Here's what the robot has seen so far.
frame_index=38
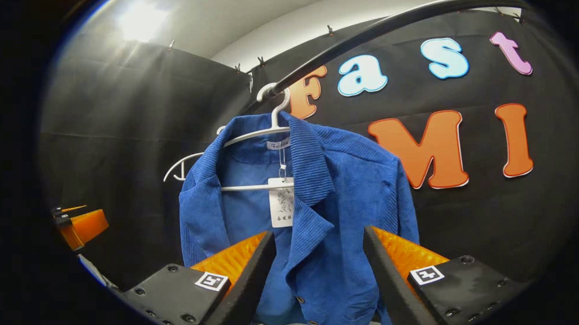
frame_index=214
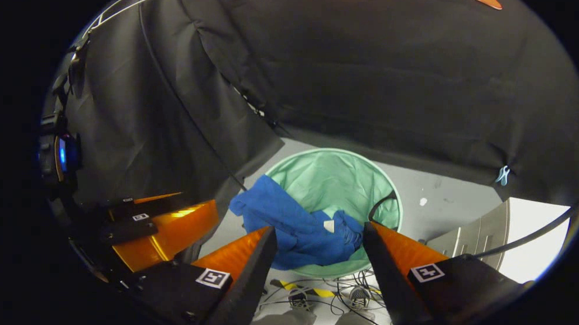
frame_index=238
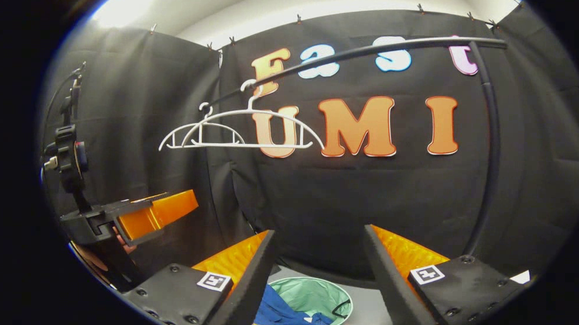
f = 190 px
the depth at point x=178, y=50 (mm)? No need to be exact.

919 millimetres

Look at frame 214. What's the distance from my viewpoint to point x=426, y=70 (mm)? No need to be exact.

481 millimetres

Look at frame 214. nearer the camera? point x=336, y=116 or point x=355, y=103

point x=355, y=103

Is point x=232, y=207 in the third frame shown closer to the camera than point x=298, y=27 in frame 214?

no

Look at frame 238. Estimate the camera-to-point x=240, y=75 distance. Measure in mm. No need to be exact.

1128 millimetres

